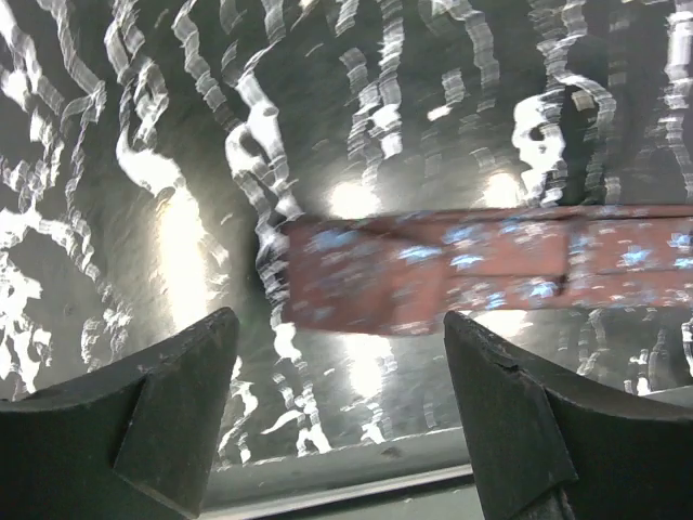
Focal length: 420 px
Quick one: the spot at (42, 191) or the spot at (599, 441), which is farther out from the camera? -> My answer is the spot at (42, 191).
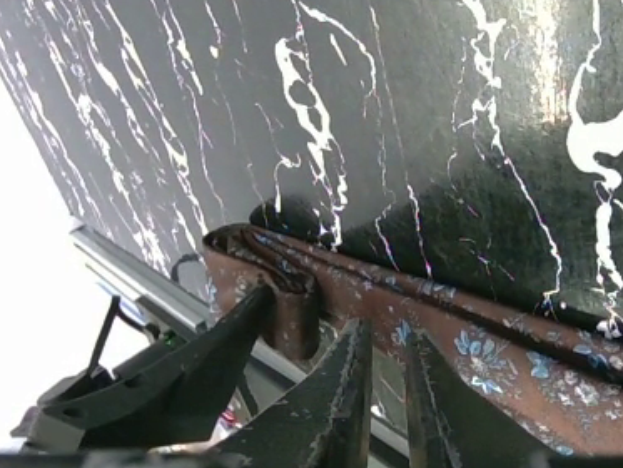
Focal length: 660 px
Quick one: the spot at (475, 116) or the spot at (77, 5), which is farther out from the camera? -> My answer is the spot at (77, 5).
